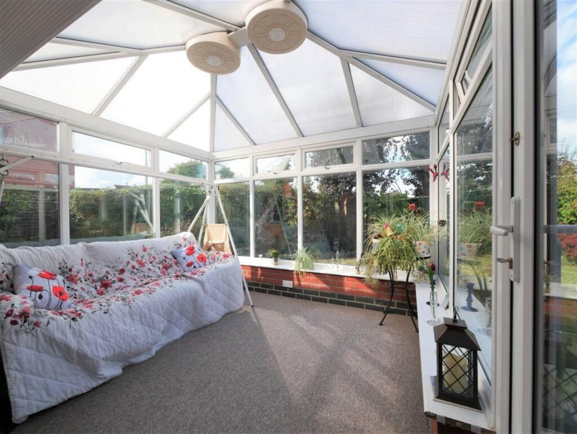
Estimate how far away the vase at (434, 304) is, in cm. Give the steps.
Edge pixels: (433, 288), (435, 325)
Actual size ~ 25.0 cm
Size in pixels = sqrt((435 - 433)**2 + (325 - 288)**2) = 37 px
Focal length ~ 230 px
Distance = focal length * actual size / size in pixels = 230 * 25.0 / 37 = 155.4 cm
